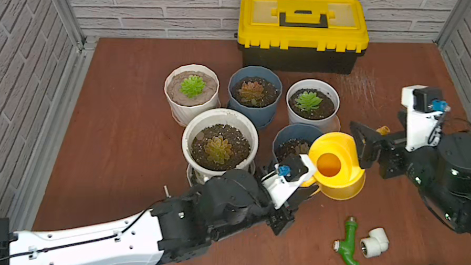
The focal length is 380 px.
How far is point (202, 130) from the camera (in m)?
0.91
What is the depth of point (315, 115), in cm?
94.8
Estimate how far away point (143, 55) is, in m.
1.19
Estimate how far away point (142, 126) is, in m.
1.02
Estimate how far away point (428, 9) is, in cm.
117.3
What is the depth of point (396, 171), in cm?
57.1
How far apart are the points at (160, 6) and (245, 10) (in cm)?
28.1
